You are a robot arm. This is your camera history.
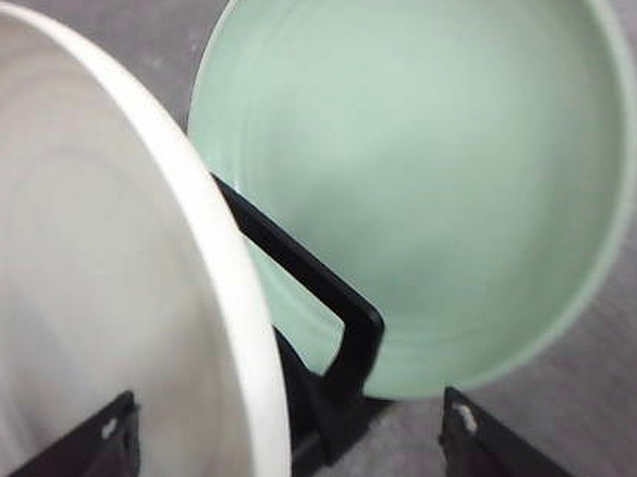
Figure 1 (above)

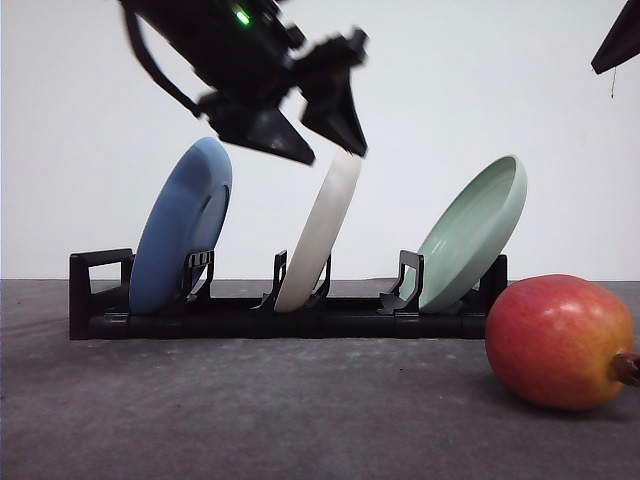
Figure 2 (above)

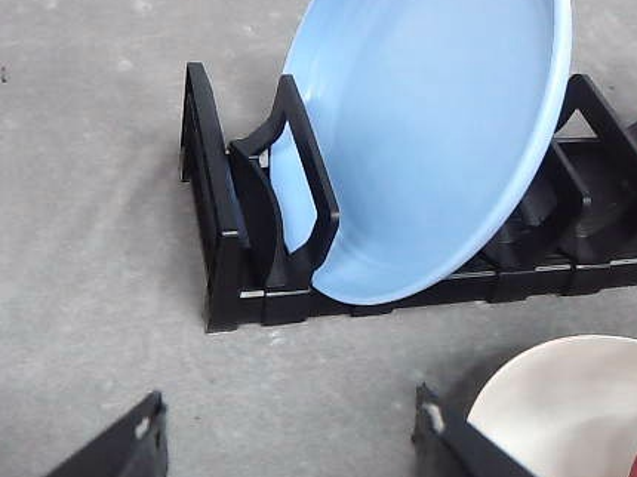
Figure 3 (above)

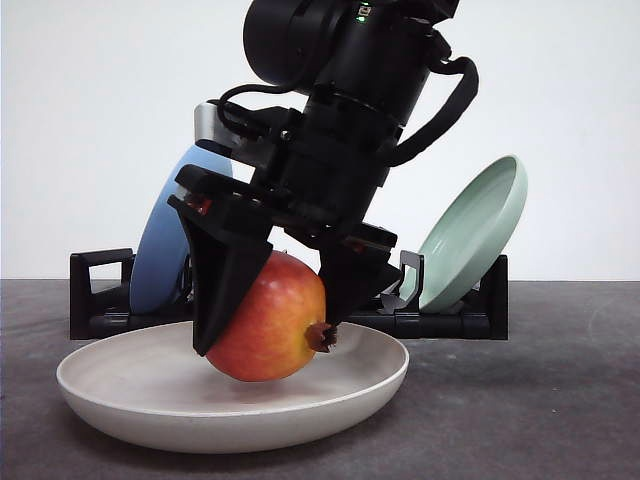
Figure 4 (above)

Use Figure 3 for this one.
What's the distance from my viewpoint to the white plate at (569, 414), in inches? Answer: 13.7
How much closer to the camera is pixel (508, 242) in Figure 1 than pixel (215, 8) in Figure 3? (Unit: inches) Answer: 9.7
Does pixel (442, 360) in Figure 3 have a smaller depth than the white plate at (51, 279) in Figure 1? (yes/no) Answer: no
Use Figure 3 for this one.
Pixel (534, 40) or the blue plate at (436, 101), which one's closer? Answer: pixel (534, 40)
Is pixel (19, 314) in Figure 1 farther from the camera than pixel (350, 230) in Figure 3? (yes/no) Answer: no
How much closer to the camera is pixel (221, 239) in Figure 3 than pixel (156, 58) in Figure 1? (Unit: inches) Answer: 6.9
